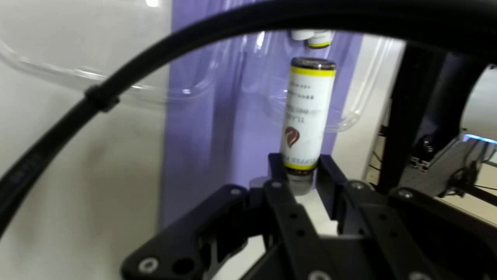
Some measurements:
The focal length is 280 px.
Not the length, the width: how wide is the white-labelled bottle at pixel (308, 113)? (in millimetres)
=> about 23 millimetres
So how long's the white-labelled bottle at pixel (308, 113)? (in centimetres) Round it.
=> about 8 centimetres
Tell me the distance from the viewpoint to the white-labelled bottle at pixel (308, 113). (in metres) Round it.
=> about 0.15 metres
